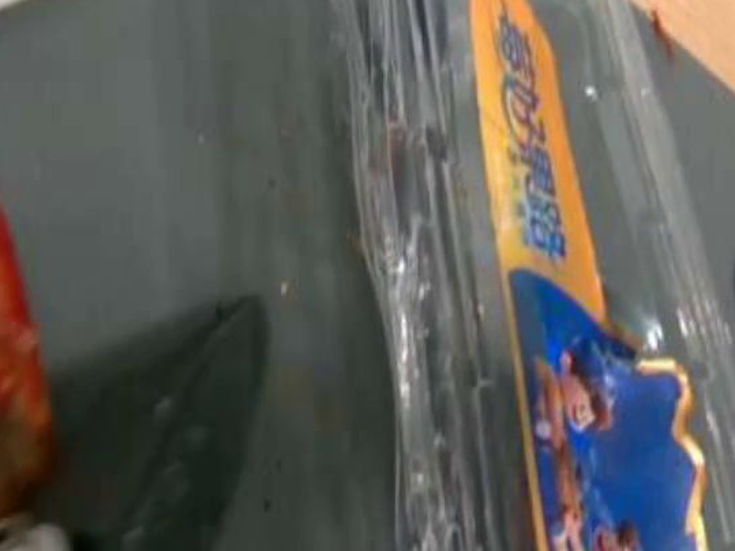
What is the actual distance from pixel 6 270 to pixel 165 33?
58 millimetres

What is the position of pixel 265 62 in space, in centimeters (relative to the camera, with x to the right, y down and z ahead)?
(-2.4, -3.9, 16.5)

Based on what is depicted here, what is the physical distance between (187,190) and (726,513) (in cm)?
17.6

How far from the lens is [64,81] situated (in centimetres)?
13.4

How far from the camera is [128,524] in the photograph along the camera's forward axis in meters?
0.083

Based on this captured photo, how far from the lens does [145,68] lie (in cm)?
14.6

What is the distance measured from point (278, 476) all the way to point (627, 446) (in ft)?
0.243

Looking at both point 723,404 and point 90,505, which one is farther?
point 723,404

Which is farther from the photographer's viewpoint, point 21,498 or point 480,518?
point 480,518

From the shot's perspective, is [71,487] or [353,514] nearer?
[71,487]

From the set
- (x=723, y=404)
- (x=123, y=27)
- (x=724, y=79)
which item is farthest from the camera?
(x=724, y=79)

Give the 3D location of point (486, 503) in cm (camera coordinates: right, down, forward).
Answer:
(2.3, 3.2, 12.5)

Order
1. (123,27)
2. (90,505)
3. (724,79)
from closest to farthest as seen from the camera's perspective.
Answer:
(90,505) → (123,27) → (724,79)

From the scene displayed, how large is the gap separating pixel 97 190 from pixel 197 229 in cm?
1.9

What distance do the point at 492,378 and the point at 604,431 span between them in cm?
2.8

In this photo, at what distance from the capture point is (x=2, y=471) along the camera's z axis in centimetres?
9.7

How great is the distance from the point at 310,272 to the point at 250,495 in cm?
4.0

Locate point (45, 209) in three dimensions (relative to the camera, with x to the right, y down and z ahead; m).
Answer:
(-0.056, -0.009, 0.124)

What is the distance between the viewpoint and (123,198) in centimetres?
13.3

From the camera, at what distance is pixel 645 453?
141mm

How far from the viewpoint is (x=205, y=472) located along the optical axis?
103 mm

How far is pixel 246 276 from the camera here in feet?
0.466

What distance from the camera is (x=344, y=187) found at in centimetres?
16.4
